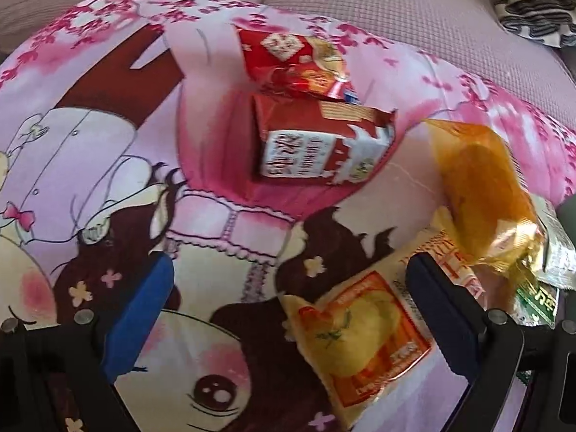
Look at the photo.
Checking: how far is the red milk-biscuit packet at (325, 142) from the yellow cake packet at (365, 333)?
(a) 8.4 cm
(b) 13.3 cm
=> a
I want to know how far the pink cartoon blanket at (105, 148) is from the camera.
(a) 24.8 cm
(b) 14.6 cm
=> b
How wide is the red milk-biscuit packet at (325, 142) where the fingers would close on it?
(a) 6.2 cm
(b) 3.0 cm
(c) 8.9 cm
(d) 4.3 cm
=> d
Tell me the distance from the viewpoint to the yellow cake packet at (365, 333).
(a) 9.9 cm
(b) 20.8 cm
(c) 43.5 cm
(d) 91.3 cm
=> a
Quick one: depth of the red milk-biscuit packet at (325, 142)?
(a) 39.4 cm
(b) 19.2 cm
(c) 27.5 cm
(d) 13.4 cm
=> d
